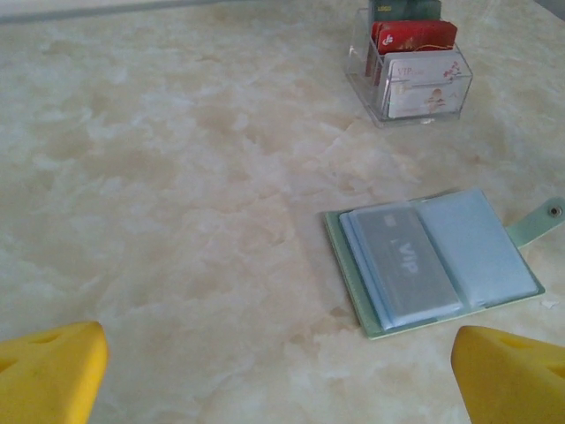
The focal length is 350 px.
Report the depth value at the grey credit card marked VIP at (405, 261). Answer in millimetres. A rough figure will do. Digits only.
266
Assess if point (286, 286) is at a larger distance from the camera than point (550, 61). Answer yes or no.
no
Which is nearer in depth, point (529, 14) or point (52, 209)?
point (52, 209)
Distance of point (55, 54) from camera < 900 mm? Answer yes or no.
yes
From the camera, how far is point (515, 299) (millimetres)? A rough figure will do. Digits only.
265
